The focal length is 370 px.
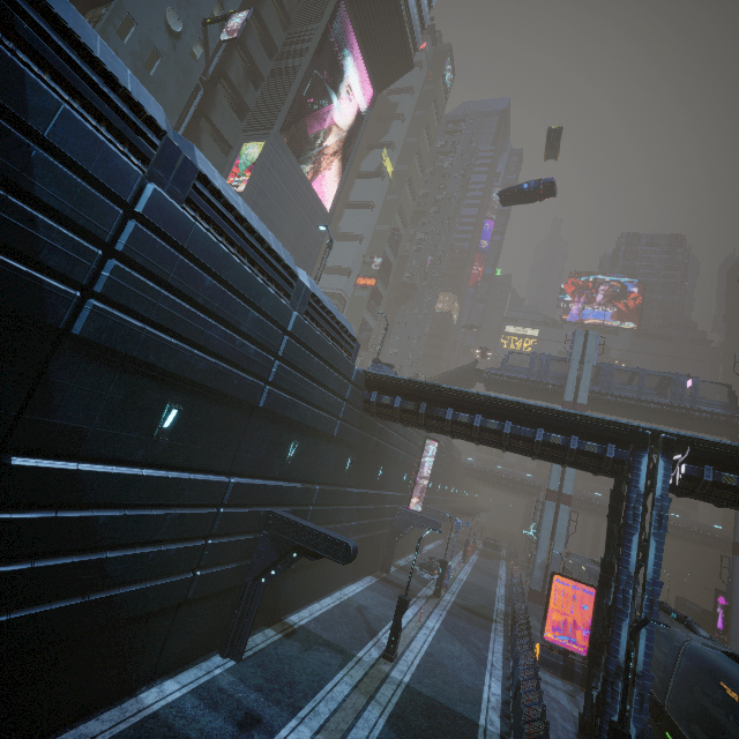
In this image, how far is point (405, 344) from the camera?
70.9m

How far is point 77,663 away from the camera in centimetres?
849

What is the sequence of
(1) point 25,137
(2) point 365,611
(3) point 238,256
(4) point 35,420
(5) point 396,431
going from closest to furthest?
(1) point 25,137, (4) point 35,420, (3) point 238,256, (2) point 365,611, (5) point 396,431

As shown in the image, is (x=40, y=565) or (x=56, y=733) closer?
(x=40, y=565)

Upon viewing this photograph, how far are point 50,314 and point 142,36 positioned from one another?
20492mm

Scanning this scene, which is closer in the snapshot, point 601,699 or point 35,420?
point 35,420

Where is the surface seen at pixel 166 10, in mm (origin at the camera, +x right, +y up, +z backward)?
(-10549, 18663, -19234)

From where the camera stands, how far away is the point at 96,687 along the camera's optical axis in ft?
29.6

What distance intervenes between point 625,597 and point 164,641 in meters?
15.6

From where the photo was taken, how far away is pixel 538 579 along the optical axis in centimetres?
3362

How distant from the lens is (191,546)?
1069 cm

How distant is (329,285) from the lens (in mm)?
55625

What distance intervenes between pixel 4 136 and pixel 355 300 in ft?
170

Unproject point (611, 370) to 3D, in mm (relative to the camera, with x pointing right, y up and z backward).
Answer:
(25042, -60, -38250)

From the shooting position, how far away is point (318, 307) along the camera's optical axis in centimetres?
1525

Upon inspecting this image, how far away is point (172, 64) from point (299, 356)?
19.1 m

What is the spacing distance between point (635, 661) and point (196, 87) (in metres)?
35.9

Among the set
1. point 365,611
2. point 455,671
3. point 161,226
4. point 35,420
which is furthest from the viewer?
point 365,611

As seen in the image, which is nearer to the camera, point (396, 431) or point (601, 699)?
point (601, 699)

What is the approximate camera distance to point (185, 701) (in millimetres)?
10305

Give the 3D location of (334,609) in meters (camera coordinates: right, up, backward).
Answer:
(-1.84, -12.50, -19.28)

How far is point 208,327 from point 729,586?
4276 centimetres

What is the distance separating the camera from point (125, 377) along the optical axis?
829 centimetres
